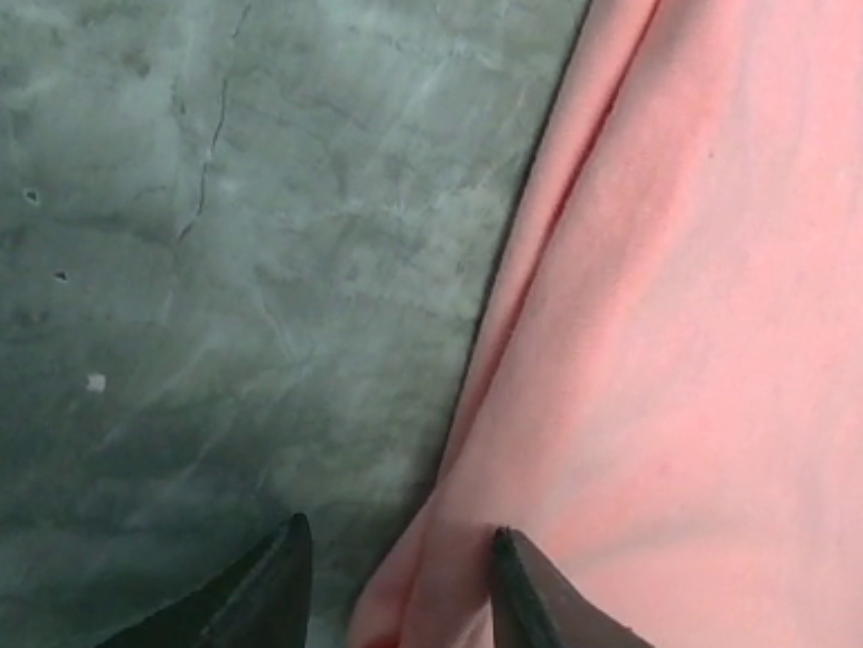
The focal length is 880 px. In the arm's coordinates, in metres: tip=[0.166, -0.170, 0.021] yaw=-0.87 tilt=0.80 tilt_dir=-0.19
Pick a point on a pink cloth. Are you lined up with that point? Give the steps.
Pink cloth: pixel (852, 117)
Going straight down, the gripper lands at: (355, 513)
Gap right in the image ≈ 0.111 m
Gap up in the image ≈ 0.065 m
Image right, in the arm's axes = (cos(yaw), sin(yaw)) = (cos(-0.87), sin(-0.87)) = (0.645, -0.764)
Image up, in the arm's axes = (-sin(yaw), cos(yaw)) = (0.764, 0.645)
Move = gap right × image right + gap up × image up = 0.111 × (0.645, -0.764) + 0.065 × (0.764, 0.645) = (0.121, -0.043) m
New position = tip + move = (0.166, -0.170) + (0.121, -0.043) = (0.287, -0.213) m
Distance to move = √(0.121² + (-0.043)²) = 0.128 m
Lined up (within 0.02 m)? 0.128 ≥ 0.02, so no
